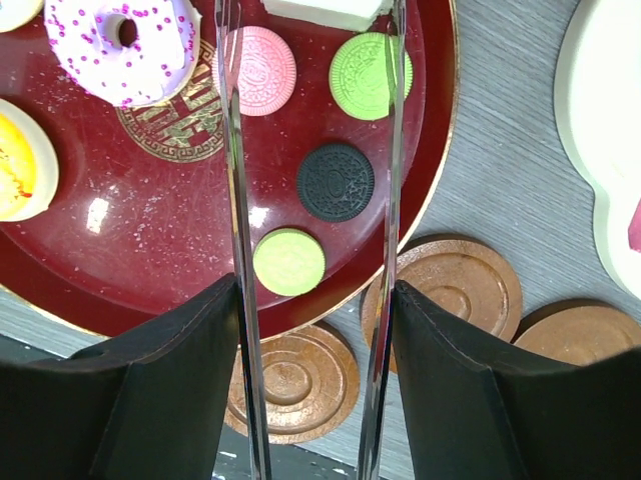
**A bar sliding in from the left side of the image would reach which one last, the purple donut or the pink macaron?**
the pink macaron

**If a strip of tape covers one side edge of the picture far enough to hide the pink macaron but not the purple donut, which edge is it on: right or left?**
right

